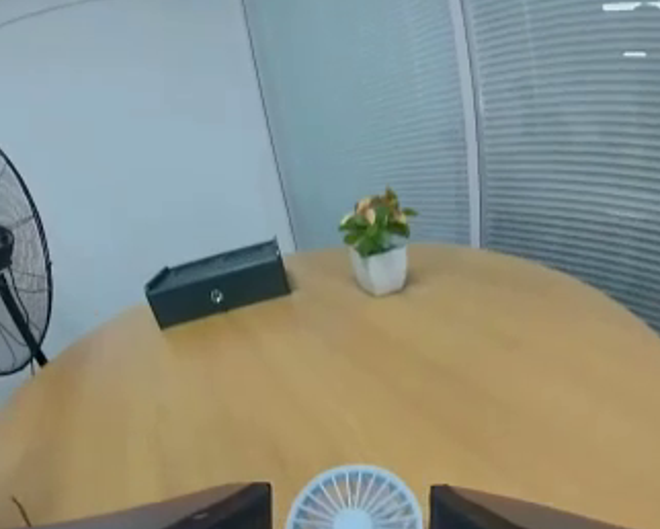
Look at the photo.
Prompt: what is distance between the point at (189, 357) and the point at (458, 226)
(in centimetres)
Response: 84.1 cm

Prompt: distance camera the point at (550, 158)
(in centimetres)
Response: 66.5 cm

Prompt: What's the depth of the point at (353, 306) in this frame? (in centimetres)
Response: 45.5 cm

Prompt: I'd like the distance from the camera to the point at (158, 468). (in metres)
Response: 0.218 m

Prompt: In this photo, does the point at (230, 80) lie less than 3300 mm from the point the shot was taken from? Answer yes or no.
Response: yes

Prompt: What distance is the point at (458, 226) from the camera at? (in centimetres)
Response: 93.9 cm

